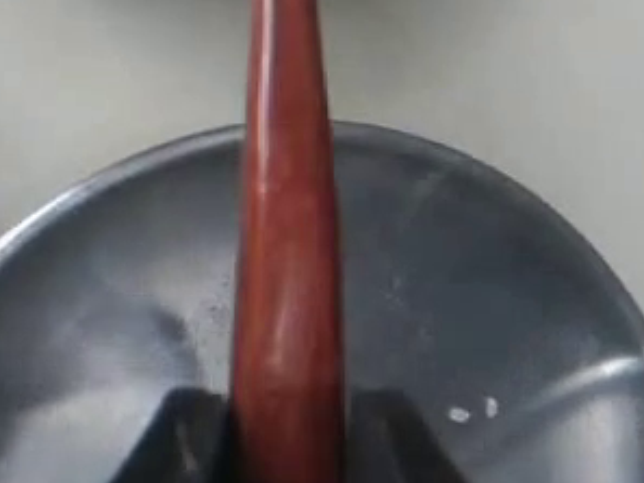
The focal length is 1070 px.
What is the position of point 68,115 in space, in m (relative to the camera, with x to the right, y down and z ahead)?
(-0.056, -0.028, 0.236)

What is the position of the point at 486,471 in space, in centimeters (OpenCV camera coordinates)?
(4.0, 5.6, 26.8)

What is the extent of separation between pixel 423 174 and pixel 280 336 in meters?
0.147

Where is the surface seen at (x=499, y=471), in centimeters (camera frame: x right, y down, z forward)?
(4.4, 5.7, 26.9)

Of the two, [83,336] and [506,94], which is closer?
[83,336]

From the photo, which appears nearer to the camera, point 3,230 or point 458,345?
point 3,230

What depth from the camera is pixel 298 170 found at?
0.358 feet

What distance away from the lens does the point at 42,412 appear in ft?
0.757

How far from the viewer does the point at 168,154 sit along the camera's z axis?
0.743 ft

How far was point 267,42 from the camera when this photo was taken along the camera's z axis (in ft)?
0.367

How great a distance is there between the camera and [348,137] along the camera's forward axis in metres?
0.240

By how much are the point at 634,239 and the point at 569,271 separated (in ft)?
0.110

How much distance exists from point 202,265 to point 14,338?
1.71 inches

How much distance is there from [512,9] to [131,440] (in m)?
0.142

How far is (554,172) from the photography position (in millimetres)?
277

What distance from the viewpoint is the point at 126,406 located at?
23.8 cm

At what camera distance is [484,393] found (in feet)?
0.875

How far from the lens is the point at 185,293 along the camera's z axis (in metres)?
0.240

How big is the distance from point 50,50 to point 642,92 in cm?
15.4

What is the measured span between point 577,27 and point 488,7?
0.026 meters
